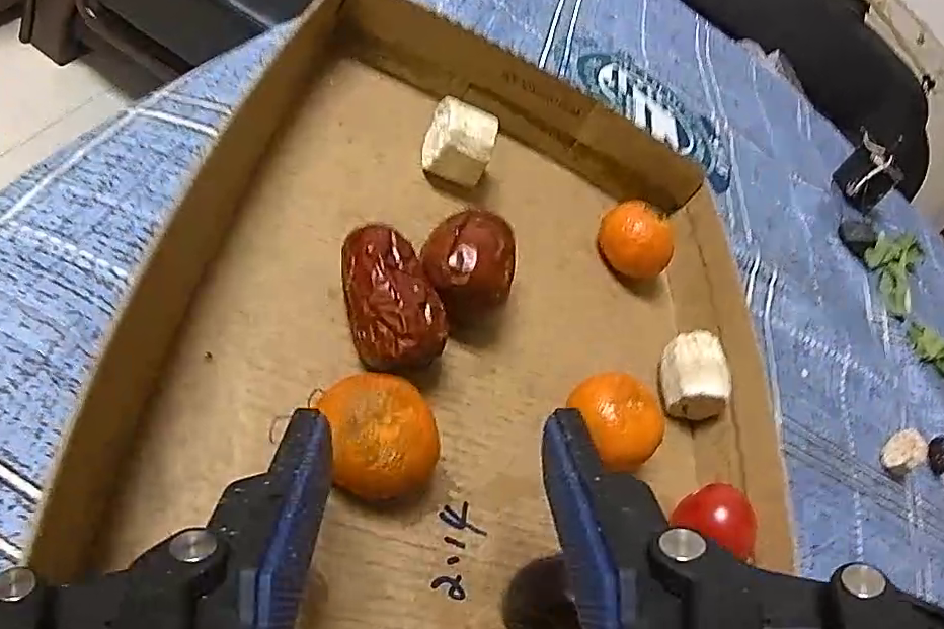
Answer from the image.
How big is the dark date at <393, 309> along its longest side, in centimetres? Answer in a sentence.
The length of the dark date at <393, 309> is about 4.2 cm.
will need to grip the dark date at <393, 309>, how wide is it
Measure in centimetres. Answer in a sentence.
A grasp on the dark date at <393, 309> requires a jaw opening of about 2.5 cm.
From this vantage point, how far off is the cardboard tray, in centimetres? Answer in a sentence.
The distance from the camera to the cardboard tray is 16.5 cm.
